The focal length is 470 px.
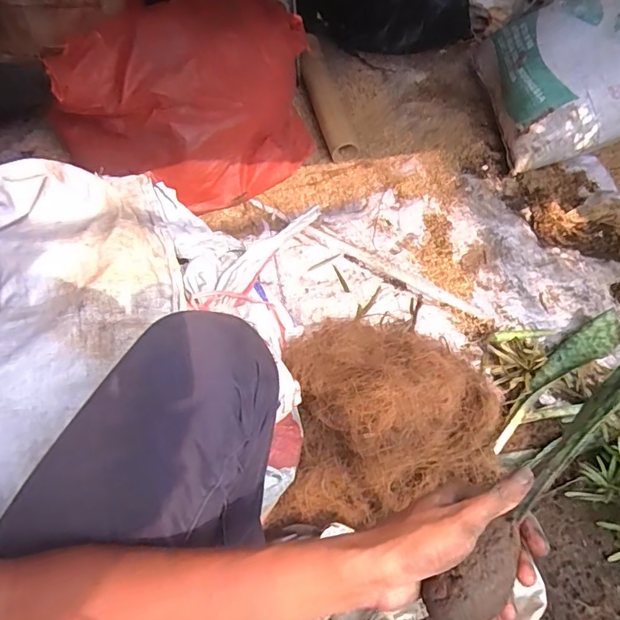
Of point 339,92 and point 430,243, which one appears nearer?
point 430,243

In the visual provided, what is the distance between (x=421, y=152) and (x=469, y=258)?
37.8cm

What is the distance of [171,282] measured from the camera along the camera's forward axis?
0.661 meters

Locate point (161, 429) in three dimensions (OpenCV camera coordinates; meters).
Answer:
(-0.105, 0.085, 0.357)

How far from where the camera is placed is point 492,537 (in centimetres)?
32.4

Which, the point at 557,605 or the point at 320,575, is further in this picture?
the point at 557,605

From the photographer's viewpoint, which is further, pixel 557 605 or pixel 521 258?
pixel 521 258

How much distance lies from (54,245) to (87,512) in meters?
0.422

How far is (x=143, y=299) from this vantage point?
625 mm

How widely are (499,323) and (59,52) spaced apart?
3.203ft

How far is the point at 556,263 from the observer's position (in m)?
0.988

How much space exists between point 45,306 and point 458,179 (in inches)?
36.04

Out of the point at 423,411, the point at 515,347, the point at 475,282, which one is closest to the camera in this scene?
the point at 423,411

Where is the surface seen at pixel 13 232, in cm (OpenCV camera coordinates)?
(-40.8, -10.9, 69.8)

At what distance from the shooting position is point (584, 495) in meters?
0.683

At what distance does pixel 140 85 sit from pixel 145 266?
16.84 inches

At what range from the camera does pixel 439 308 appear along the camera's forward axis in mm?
919

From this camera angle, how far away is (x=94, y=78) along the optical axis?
0.888 metres

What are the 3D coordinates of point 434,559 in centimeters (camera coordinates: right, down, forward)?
(8.3, 16.4, 31.4)

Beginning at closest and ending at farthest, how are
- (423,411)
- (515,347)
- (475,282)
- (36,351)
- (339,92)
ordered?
1. (36,351)
2. (423,411)
3. (515,347)
4. (475,282)
5. (339,92)

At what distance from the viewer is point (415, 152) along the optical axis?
121.7cm

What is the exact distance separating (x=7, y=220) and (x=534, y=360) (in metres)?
0.853

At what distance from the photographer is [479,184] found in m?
1.136
